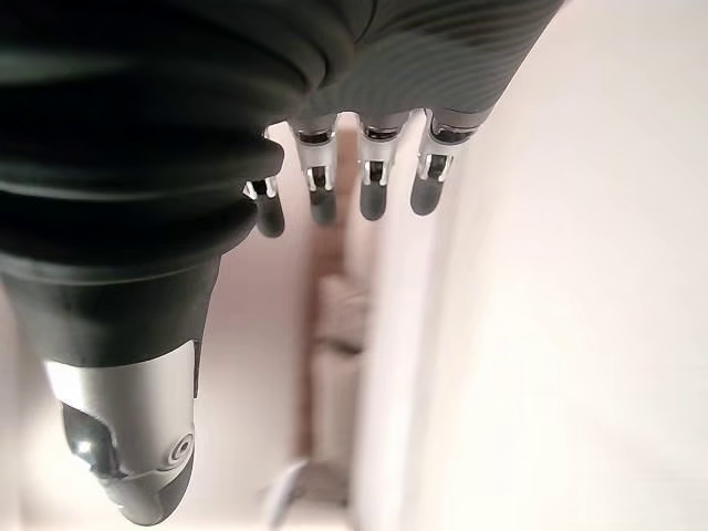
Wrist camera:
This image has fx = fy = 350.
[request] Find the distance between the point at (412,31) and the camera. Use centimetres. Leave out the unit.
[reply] 6.5
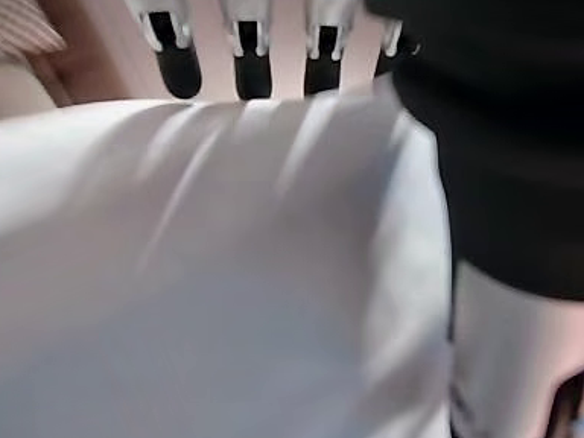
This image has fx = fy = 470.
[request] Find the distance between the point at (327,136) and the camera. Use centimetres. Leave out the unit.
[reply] 11.7
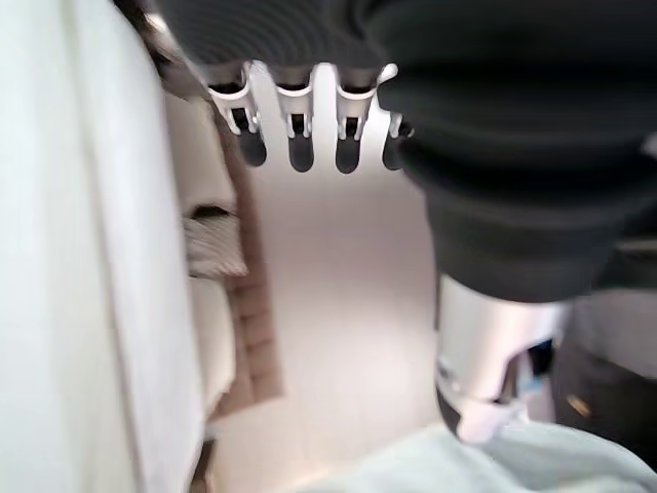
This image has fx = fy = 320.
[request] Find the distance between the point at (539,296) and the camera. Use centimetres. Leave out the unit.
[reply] 16.4
